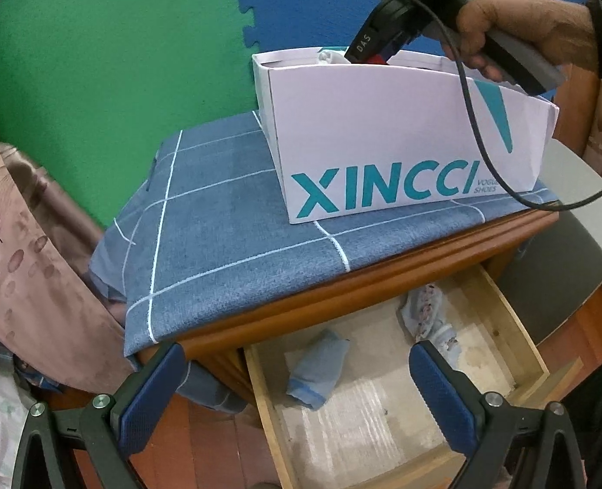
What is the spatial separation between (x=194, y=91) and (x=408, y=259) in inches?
18.99

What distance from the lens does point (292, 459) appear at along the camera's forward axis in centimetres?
24.9

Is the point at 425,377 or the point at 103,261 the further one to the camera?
the point at 103,261

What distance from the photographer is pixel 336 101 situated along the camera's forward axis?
141mm

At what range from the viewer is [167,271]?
0.574 feet

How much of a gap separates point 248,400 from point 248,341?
0.27 metres

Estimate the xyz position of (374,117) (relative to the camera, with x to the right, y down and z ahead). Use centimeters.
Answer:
(4.6, -8.0, 15.1)

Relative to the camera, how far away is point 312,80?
13.0cm

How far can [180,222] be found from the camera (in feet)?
0.71

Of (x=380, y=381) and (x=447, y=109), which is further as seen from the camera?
(x=380, y=381)

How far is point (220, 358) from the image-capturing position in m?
0.24

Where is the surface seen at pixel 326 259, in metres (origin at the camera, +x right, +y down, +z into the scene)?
(0.015, 0.009, 0.158)

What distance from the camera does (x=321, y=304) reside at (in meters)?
0.17

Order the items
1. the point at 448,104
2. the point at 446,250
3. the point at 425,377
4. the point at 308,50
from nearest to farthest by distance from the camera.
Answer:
1. the point at 425,377
2. the point at 448,104
3. the point at 446,250
4. the point at 308,50

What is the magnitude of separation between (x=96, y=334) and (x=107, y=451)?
1.826 feet

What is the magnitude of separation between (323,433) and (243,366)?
0.438 feet

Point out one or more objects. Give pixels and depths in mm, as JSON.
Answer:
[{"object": "open drawer", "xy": [390, 387], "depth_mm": 306}]

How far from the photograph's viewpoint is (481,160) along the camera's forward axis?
186 millimetres
